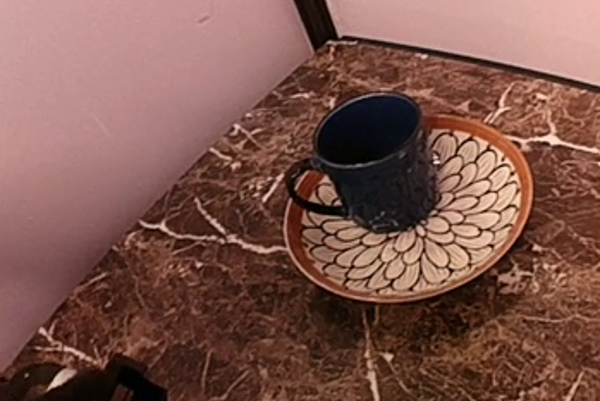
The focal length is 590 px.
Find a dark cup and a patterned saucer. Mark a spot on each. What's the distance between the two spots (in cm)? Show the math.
Dark cup: at (372, 179), depth ≈ 43.3 cm
Patterned saucer: at (480, 217), depth ≈ 47.3 cm
Difference across the image ≈ 9.1 cm
Depth difference = 47.3 - 43.3 = 4.0 cm
Distance = sqrt(difference across the image^2 + depth difference^2) = sqrt(9.1^2 + 4.0^2) = 9.9 cm
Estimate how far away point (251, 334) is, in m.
0.476
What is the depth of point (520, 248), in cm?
45.7
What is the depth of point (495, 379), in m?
0.397
